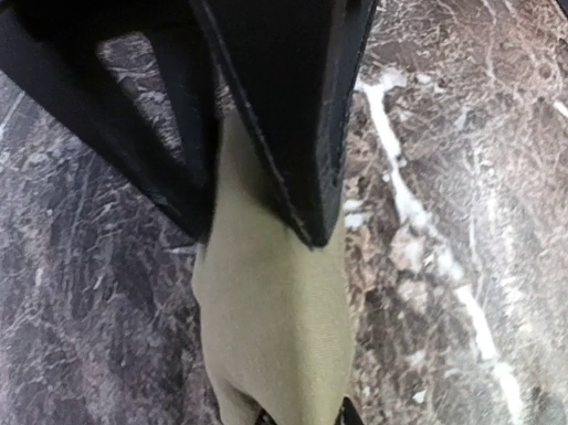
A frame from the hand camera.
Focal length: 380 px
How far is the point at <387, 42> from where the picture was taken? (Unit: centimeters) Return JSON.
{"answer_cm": 14.1}
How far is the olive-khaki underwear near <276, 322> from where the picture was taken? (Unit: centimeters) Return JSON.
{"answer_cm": 7.9}
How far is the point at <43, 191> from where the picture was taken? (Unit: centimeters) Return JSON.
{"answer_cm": 16.7}
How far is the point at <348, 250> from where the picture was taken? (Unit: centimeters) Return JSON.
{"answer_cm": 11.8}
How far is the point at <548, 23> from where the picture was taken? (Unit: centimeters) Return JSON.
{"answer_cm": 12.4}
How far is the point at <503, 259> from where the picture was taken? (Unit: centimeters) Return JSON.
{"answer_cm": 10.4}
